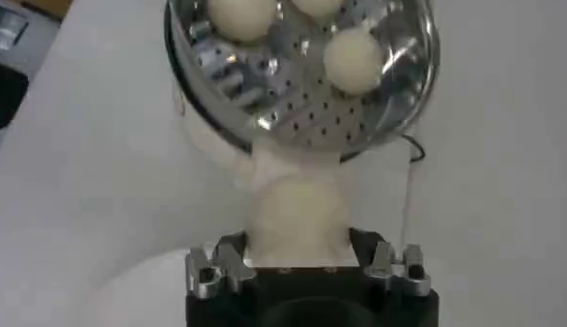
| 3D dist the point at (x=180, y=307) to the point at (x=404, y=31) | 44.1cm |
| spatial distance the point at (x=479, y=209) to the point at (x=145, y=252) | 44.9cm |
| the point at (x=404, y=31) distance from viewpoint | 37.3cm |
| the point at (x=411, y=28) camera distance | 36.6cm |
| the point at (x=145, y=252) range from camera | 40.9cm |
| the point at (x=522, y=174) distance from viewpoint | 37.8cm |
